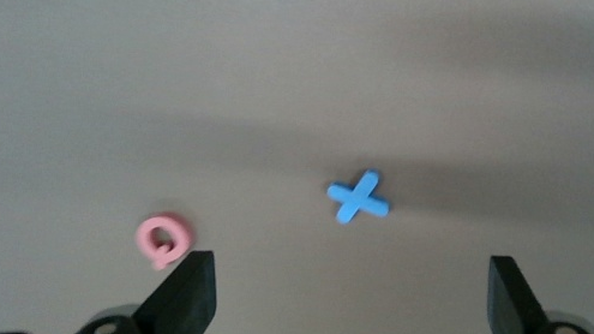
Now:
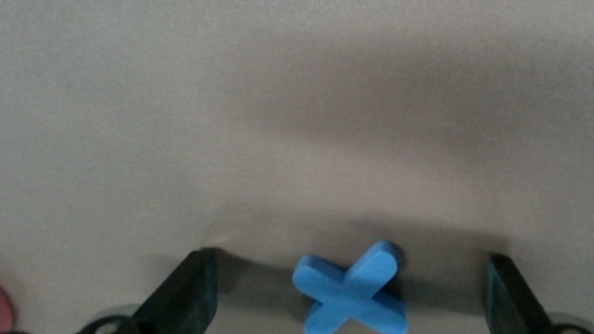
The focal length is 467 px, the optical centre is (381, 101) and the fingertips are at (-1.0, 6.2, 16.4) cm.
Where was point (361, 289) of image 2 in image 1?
[362, 192]
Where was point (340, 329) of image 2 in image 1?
[354, 215]
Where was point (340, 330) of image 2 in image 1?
[354, 216]
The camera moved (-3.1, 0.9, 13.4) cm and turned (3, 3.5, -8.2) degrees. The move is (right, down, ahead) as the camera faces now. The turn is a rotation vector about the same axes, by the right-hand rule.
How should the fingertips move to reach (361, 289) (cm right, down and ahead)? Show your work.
Match in image 1: (362, 192)
Lens distortion: small
Without the rotation = (362, 192) rotated by (-3, -3.5, 8.2) degrees = (318, 212)
Shift in y = 212 - 289 = -77 px
Pixels from centre = 212 - 101 = 111 px
Depth = (focal length × move down - pixels from centre × move ahead) / shift = (467 × 0.9 - 111 × 13.4) / (-77) = (420.3 - 1487.4) / (-77) = -1067.1 / (-77) = 13.9 cm
Right of the camera = (x - centre x) × depth / focal length = (361 - 381) × 13.9 / 467 = -0.6 cm
Down from the camera = (y - centre y) × depth / focal length = (289 - 101) × 13.9 / 467 = 5.6 cm
Offset = (right, down, depth) - fingertips = (-0.6, 5.6, 13.9) - (-1.0, 6.2, 16.4) = (0.4, -0.6, -2.5) cm
If I closed now, would that point be between the fingertips? yes
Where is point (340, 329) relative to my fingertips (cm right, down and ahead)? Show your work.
Match in image 1: (354, 215)
Lens distortion: small
Without the rotation = (354, 215) rotated by (-3, -3.5, 8.2) degrees = (307, 235)
Shift in y = 235 - 329 = -94 px
Pixels from centre = 235 - 101 = 134 px
Depth = (focal length × move down - pixels from centre × move ahead) / shift = (467 × 0.9 - 134 × 13.4) / (-94) = (420.3 - 1795.6) / (-94) = -1375.3 / (-94) = 14.6 cm
Right of the camera = (x - centre x) × depth / focal length = (340 - 381) × 14.6 / 467 = -1.3 cm
Down from the camera = (y - centre y) × depth / focal length = (329 - 101) × 14.6 / 467 = 7.1 cm
Offset = (right, down, depth) - fingertips = (-1.3, 7.1, 14.6) - (-1.0, 6.2, 16.4) = (-0.3, 0.9, -1.8) cm
If I closed now, would that point be between the fingertips? yes
